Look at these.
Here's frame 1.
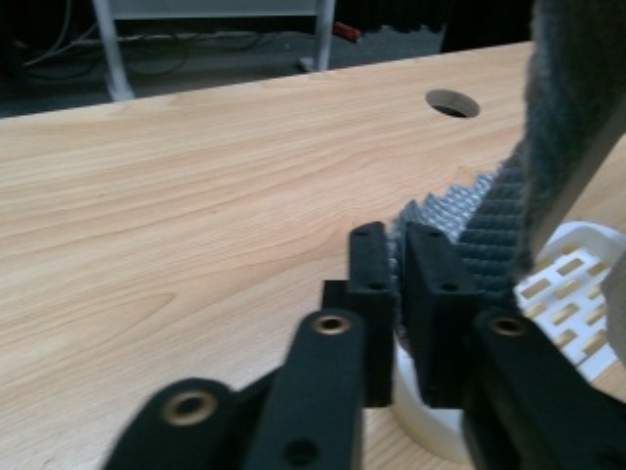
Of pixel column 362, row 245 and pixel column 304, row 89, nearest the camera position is pixel column 362, row 245.
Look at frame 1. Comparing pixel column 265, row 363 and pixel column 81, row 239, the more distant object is pixel column 81, row 239.
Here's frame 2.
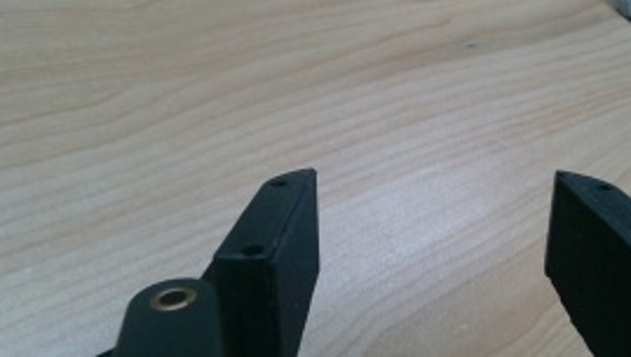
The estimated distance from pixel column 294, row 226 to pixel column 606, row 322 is 5.2 centimetres.
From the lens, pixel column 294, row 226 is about 8.3 centimetres away.
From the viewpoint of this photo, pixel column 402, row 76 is 21.8 centimetres away.
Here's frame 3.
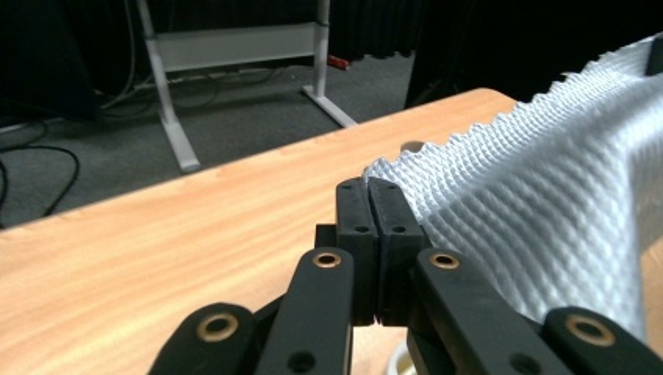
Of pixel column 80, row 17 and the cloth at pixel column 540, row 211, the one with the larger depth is pixel column 80, row 17.
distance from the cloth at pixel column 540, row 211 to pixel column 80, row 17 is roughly 179.0 centimetres
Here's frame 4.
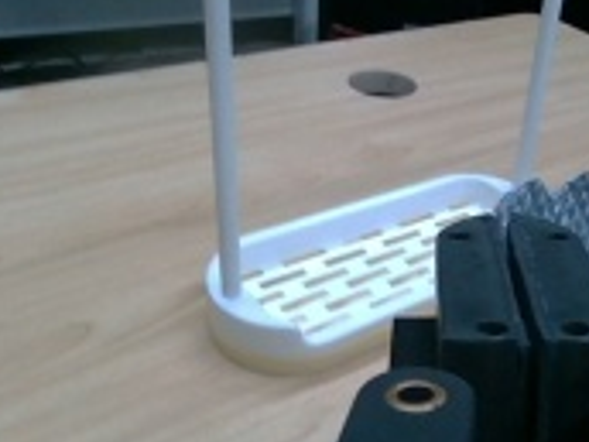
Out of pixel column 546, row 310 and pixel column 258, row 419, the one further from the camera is pixel column 258, row 419.
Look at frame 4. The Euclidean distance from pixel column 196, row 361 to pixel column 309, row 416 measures 5.2 centimetres.
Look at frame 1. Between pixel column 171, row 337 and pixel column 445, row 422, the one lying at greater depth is pixel column 171, row 337.
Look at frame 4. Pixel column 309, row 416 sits 27.3 centimetres from the camera.
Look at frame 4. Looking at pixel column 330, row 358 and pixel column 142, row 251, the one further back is pixel column 142, row 251.
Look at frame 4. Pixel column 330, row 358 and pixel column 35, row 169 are 21.0 centimetres apart.
